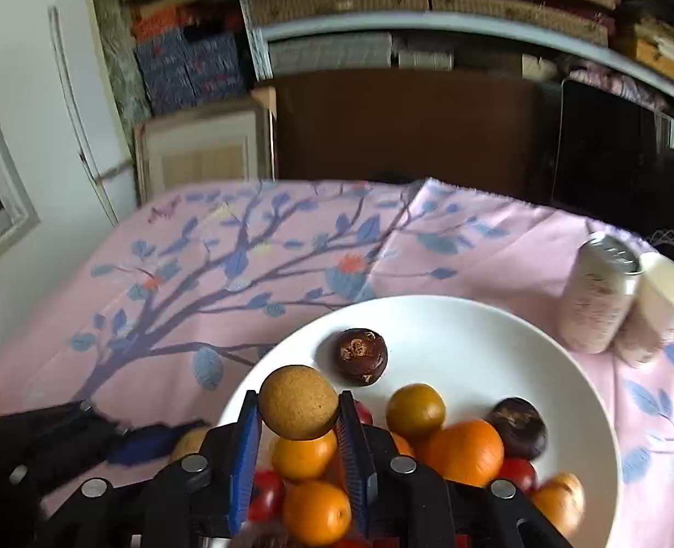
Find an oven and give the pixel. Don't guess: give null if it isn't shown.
null
What's the distance from my viewpoint to pixel (55, 503)? Roughly is fine. Say it as you would aloud.
one hundred forty-four millimetres
